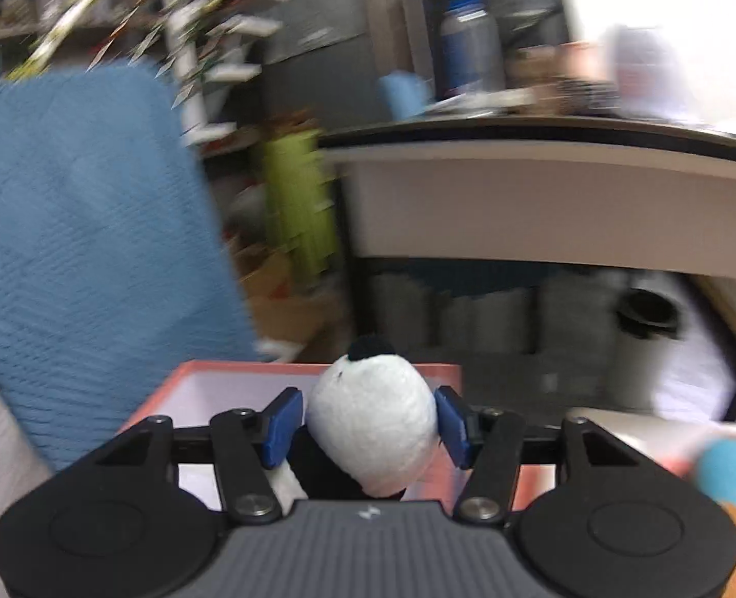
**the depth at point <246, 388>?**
Approx. 17.8 in.

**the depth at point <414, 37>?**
Approx. 70.4 in.

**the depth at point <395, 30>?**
Approx. 63.6 in.

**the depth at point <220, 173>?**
Approx. 88.8 in.

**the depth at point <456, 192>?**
Approx. 18.9 in.

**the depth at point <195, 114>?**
Approx. 41.8 in.

